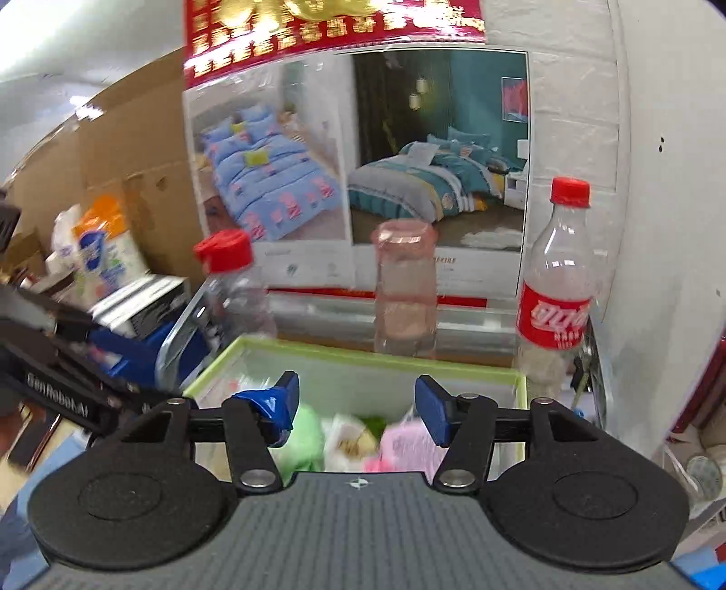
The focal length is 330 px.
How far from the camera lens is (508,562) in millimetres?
34

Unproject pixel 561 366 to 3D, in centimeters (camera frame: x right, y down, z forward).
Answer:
(16.7, 5.7, 24.2)

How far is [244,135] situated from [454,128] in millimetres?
239

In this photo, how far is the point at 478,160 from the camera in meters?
0.314

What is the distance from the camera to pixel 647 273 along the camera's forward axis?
0.788ft

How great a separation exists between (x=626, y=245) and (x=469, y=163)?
202 mm

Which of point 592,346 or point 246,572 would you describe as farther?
point 592,346

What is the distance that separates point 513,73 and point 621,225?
205 millimetres

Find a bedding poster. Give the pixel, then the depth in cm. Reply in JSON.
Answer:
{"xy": [359, 150], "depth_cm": 33.7}

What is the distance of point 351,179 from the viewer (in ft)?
1.161

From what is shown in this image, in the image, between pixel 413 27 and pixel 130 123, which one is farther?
pixel 130 123

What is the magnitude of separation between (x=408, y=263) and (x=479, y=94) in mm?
196

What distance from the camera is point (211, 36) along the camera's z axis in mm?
300

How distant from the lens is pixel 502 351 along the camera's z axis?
1.018 ft

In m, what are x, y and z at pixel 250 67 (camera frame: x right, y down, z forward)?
(-0.127, -0.267, 0.313)

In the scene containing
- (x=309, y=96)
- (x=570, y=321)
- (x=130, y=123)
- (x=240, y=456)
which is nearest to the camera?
(x=240, y=456)

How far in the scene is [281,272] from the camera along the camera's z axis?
428 mm

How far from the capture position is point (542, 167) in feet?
0.987
